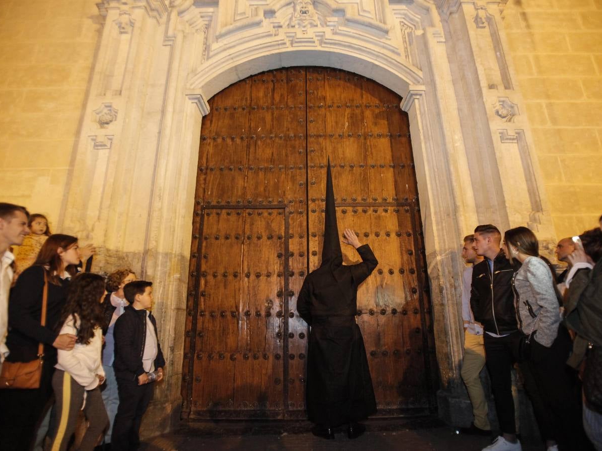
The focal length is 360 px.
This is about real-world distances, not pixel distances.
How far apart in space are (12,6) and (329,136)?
14.4 feet

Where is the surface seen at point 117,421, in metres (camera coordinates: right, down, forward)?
(-1.23, 1.31, 2.38)

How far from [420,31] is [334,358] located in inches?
148

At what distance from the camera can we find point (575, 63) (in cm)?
409

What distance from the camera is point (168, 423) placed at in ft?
9.66

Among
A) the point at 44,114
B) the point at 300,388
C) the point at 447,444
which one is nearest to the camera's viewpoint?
the point at 447,444

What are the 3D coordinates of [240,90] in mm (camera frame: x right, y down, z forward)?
(-739, -1651, 4361)

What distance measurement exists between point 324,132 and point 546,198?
2.30 m

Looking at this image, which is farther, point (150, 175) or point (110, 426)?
point (150, 175)

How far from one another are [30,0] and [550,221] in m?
6.49

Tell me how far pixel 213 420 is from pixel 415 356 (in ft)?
6.34

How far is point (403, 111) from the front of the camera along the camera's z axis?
422 centimetres

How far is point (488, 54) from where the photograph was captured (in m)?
3.80

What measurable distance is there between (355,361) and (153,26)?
4.21 m

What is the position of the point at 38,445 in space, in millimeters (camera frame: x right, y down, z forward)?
(-1665, 1401, 2270)

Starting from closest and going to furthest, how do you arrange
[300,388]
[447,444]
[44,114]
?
[447,444] → [300,388] → [44,114]

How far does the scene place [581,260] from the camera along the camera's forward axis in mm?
2225

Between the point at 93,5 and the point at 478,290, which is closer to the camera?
the point at 478,290

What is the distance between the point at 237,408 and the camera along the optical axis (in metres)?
3.24

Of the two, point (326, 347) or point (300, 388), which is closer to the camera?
point (326, 347)

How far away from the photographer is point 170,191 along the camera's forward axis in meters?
3.55

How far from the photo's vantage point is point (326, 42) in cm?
413

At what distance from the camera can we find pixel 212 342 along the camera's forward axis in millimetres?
3424
